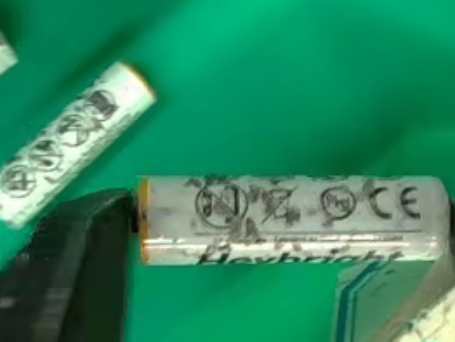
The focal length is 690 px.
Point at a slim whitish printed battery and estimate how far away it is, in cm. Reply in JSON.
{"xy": [200, 221], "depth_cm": 10.6}
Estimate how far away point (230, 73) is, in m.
0.190
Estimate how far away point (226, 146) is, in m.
0.191
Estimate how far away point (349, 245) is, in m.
0.108
